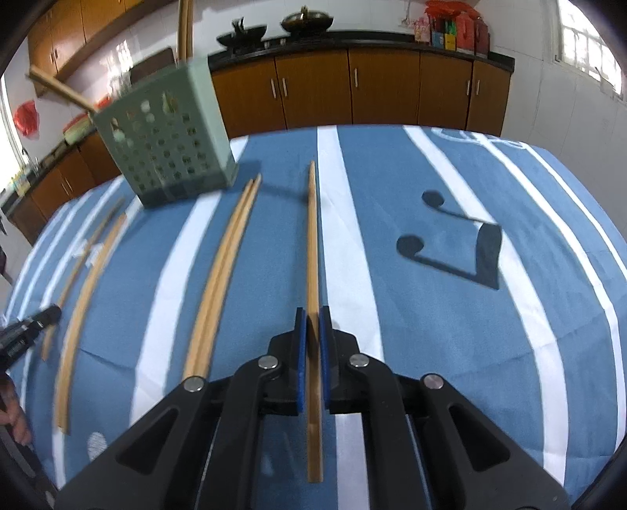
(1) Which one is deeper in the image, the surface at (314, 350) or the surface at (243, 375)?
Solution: the surface at (314, 350)
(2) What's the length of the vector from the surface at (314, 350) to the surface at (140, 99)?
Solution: 25.0 cm
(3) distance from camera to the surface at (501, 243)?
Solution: 15.8 cm
